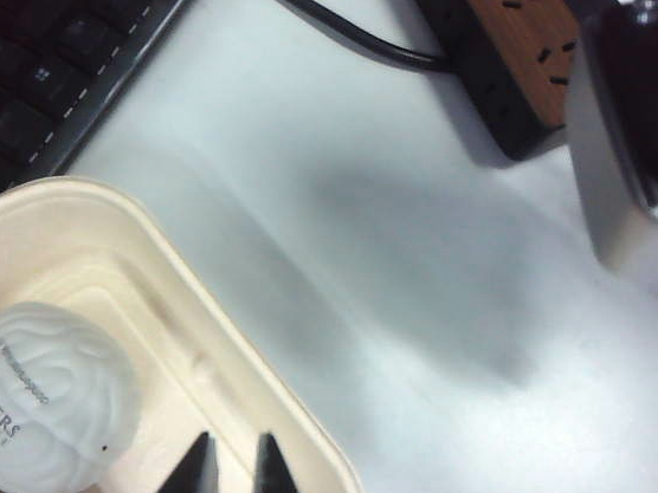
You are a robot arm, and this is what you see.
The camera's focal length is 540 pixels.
(1) Suppose a calibration error shifted a marker from the white ball at (x=44, y=394) to the dark power strip at (x=504, y=6). In which direction is the shift, left or right?
Solution: right
(2) Which side of the dark power strip at (x=504, y=6), right or left in the camera view, faces away from the white ball at (x=44, y=394)?
Solution: right
(3) Would a gripper starting at the left edge of the image have less or more risk of hitting the black keyboard at (x=25, y=33) than one at the right edge?
Solution: more
(4) Is the pixel column number of the black keyboard at (x=25, y=33) lower than that of the image's centre column?
Solution: yes
